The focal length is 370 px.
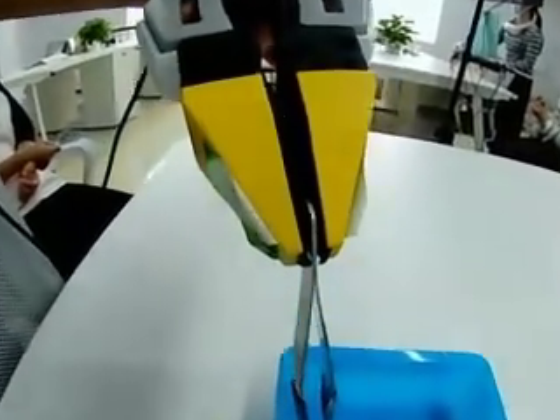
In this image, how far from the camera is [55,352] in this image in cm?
23.5

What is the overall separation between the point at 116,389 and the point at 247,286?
13.9 cm

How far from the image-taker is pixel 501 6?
138.3 centimetres

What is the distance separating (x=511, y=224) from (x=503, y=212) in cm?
3.2

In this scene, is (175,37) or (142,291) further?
(142,291)

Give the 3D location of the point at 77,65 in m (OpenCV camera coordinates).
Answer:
(-1.872, -1.380, 2.851)

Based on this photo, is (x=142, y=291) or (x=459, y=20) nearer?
(x=142, y=291)

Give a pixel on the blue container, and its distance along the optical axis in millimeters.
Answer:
(462, 394), 183 millimeters

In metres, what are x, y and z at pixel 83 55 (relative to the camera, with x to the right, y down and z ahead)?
(-1.842, -1.485, 2.863)

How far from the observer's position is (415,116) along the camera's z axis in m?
2.68

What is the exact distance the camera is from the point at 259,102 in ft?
0.28

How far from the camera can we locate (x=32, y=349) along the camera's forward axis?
235 mm

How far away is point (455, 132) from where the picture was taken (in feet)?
7.08

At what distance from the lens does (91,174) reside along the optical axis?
1062 mm

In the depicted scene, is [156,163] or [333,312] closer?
[333,312]

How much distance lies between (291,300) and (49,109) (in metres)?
3.77

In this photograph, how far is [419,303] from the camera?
29.4 centimetres

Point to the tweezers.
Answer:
(305, 324)

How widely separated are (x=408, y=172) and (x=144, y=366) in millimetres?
455
